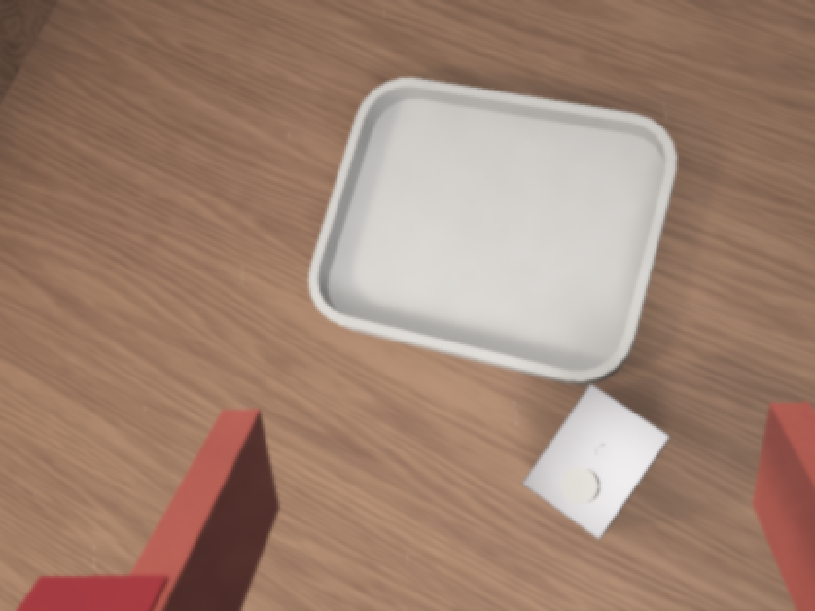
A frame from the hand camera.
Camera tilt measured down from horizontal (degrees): 69 deg
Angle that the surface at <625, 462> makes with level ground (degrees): 0 deg
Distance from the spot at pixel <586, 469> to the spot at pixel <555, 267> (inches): 6.9 inches
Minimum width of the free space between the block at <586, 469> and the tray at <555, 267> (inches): 0.3 inches
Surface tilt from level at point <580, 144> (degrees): 0 deg
